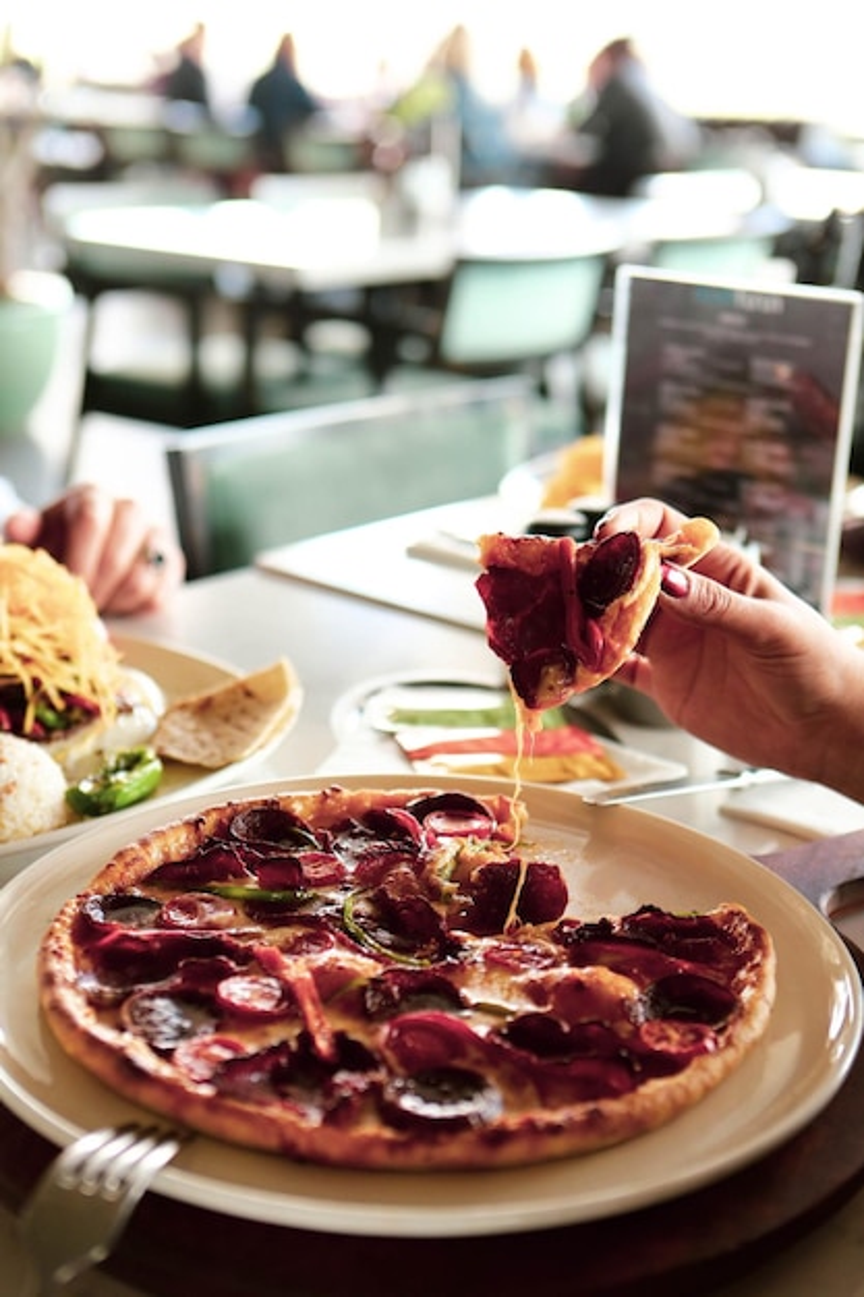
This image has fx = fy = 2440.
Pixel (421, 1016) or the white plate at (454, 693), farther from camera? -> The white plate at (454, 693).
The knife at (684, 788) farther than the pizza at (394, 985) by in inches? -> 9.9 inches.
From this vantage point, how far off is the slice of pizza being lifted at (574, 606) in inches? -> 35.9 inches.
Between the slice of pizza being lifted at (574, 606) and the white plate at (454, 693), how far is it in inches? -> 10.8 inches.
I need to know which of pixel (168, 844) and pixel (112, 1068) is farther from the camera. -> Pixel (168, 844).
